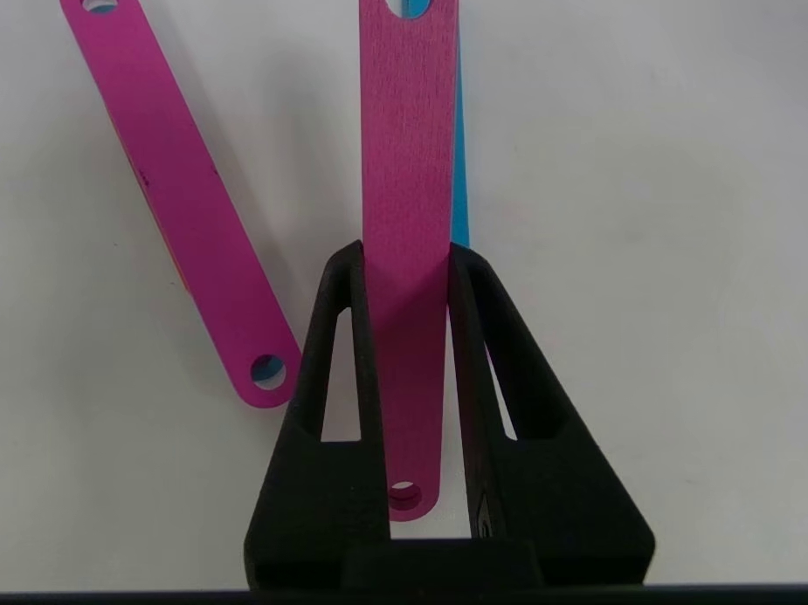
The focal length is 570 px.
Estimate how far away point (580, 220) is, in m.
0.196
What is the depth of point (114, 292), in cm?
15.2
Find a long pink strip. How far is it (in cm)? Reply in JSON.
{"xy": [409, 152], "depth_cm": 10.5}
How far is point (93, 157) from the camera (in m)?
0.158
